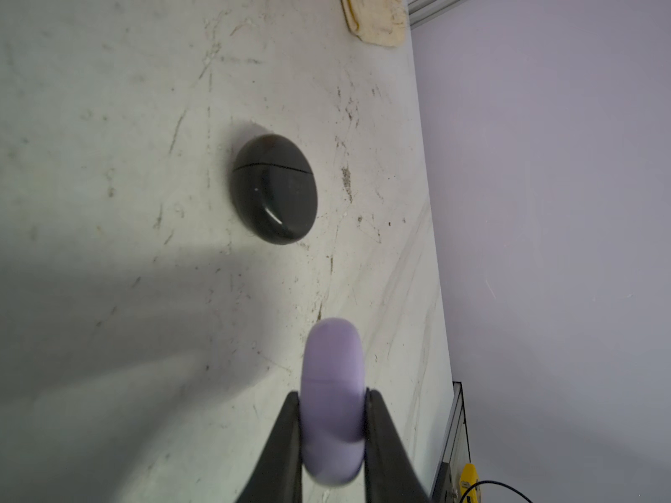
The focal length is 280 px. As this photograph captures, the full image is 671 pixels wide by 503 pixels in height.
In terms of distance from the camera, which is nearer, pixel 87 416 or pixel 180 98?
pixel 87 416

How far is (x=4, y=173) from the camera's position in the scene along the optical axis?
0.07 m

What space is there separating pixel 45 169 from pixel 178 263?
4.3 centimetres

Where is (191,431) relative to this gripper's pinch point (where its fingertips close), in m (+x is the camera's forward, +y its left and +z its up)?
(0.007, 0.050, -0.010)

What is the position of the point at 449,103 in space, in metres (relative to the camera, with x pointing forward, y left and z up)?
(0.572, -0.232, 0.281)

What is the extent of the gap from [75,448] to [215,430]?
0.04m

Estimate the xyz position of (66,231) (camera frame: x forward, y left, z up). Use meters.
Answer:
(0.077, 0.074, 0.005)

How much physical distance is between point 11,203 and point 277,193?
7.9 cm

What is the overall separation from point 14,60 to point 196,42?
65 millimetres

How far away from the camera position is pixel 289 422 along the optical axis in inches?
3.09

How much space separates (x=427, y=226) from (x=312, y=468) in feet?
1.46

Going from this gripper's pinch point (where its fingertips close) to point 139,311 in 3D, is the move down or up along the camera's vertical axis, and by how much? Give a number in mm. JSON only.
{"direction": "up", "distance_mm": 32}

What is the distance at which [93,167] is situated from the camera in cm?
8.4

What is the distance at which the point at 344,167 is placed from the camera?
0.760ft

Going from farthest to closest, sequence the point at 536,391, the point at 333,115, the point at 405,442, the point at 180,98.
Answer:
the point at 536,391 → the point at 405,442 → the point at 333,115 → the point at 180,98

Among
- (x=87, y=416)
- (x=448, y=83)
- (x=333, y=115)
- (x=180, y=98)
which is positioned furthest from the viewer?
(x=448, y=83)

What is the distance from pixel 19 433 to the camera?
67 millimetres

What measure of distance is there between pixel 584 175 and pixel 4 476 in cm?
66.3

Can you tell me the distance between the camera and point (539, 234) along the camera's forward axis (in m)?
0.51

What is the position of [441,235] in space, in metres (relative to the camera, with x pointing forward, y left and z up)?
(0.594, -0.222, 0.032)

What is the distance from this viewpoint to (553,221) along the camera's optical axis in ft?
1.64

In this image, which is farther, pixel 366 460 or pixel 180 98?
pixel 180 98

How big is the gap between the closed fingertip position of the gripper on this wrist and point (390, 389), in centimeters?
19.2

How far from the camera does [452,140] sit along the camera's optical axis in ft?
1.88

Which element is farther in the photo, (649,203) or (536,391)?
(536,391)

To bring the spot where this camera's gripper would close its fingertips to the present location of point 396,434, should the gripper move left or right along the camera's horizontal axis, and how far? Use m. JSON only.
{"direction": "right", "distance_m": 0.017}

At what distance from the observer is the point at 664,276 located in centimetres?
43.6
